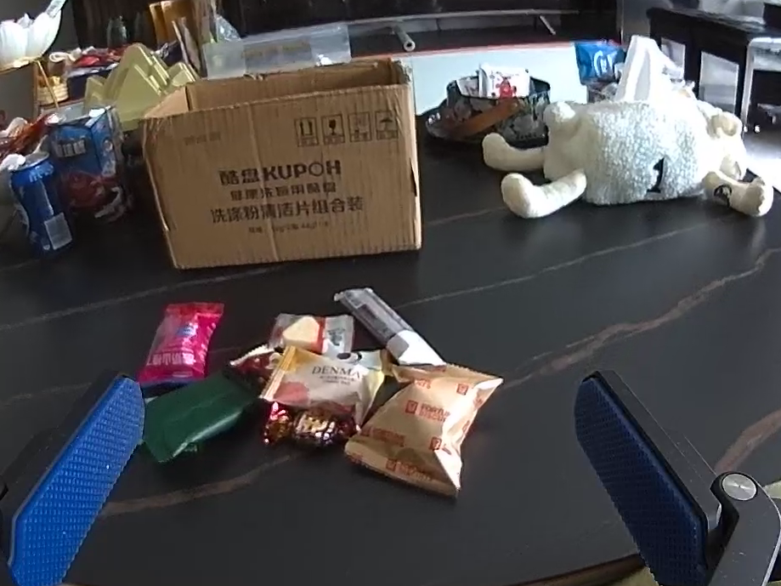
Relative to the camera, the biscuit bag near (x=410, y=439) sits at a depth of 259mm.
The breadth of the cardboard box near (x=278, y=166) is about 229mm.
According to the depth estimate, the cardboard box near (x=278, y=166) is 427mm from the camera.
